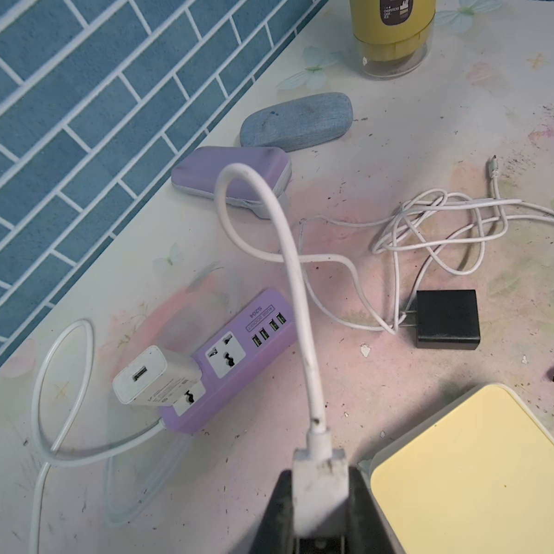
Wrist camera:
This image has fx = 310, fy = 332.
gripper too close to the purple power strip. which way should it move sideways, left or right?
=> Right.
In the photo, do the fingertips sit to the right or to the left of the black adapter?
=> Left.
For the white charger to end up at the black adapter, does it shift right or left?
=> Right.
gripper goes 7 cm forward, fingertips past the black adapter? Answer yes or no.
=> No.
